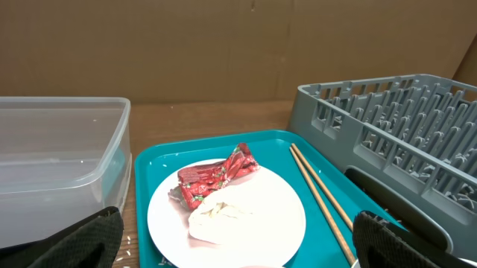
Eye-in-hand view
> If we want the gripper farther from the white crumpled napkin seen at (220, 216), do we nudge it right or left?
right
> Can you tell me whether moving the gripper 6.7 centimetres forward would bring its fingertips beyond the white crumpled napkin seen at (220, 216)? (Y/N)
N
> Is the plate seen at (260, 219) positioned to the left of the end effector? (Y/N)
N
